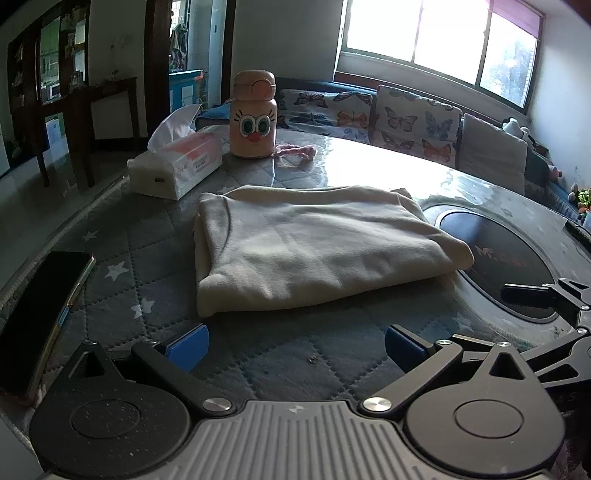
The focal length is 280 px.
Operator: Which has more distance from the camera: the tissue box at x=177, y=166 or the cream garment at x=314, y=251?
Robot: The tissue box lies farther out.
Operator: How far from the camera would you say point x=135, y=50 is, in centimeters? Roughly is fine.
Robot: Point x=135, y=50 sits about 158 centimeters away.
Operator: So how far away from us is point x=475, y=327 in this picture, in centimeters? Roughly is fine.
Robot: That's 22 centimeters.
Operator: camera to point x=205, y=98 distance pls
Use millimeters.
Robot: 3217 millimeters, roughly.
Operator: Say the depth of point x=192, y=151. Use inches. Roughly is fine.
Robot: The depth is 13 inches.
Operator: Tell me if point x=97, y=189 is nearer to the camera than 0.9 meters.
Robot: No
